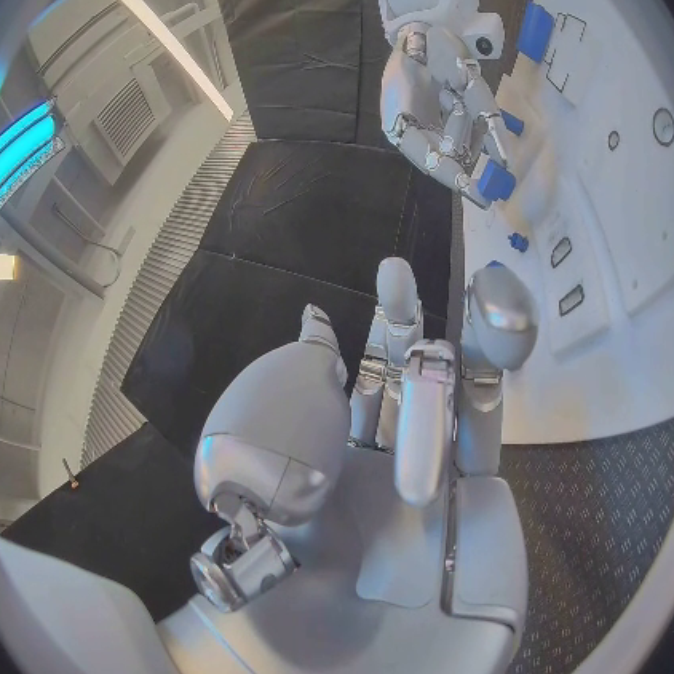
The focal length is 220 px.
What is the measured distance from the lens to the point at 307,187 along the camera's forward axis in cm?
108.3

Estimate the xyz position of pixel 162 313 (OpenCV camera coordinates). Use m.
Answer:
(-0.902, -0.083, 0.891)

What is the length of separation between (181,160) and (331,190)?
135.6 cm

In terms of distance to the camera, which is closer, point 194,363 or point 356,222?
point 194,363

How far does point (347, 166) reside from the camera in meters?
1.096

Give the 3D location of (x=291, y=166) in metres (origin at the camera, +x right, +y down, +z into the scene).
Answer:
(-0.276, -0.825, 1.128)

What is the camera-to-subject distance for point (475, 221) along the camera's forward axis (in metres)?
0.298

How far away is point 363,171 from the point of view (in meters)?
1.078

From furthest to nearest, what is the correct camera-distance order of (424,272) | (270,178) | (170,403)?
(270,178), (424,272), (170,403)

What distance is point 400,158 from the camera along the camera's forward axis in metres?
1.083

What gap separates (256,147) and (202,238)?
651mm

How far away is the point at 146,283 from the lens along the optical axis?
974mm

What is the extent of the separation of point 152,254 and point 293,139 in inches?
43.83

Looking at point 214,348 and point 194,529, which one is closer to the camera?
point 194,529

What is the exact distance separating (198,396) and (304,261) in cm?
66.6

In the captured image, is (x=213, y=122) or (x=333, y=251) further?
(x=213, y=122)

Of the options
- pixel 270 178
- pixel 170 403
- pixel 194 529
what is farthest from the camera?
pixel 270 178

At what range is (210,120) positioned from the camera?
4.410 feet

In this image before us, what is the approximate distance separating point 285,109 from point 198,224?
770mm

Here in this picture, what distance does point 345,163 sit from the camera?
1.101m

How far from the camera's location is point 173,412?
2.322 ft

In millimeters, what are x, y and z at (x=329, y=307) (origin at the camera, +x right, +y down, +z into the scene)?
(-31, -100, 906)

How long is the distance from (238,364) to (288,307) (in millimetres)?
288
